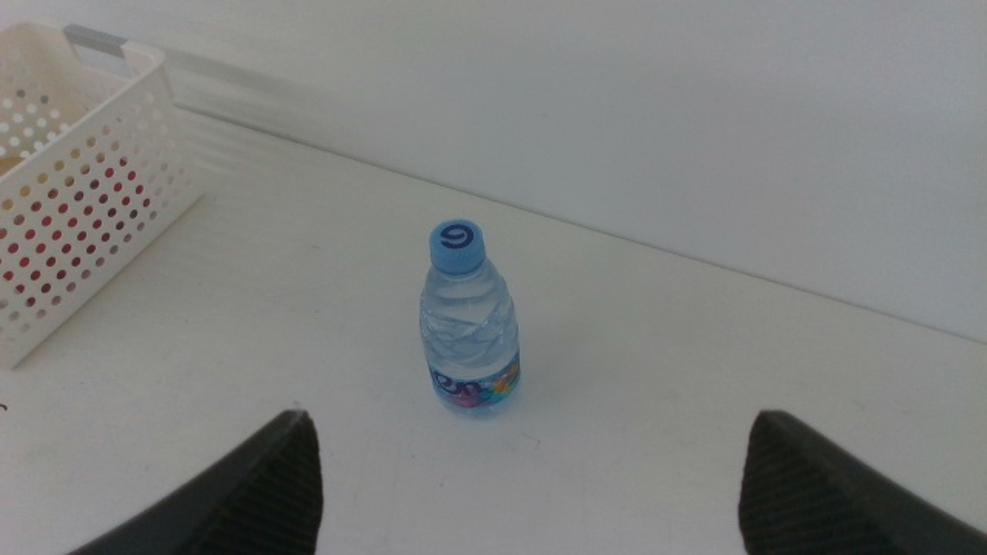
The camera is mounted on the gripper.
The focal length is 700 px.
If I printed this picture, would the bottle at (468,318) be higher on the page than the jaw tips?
Yes.
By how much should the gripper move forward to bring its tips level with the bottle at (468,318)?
28.2 cm.
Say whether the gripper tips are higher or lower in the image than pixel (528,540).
Higher.
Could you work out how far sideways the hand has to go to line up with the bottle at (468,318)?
Left 2.2 cm.
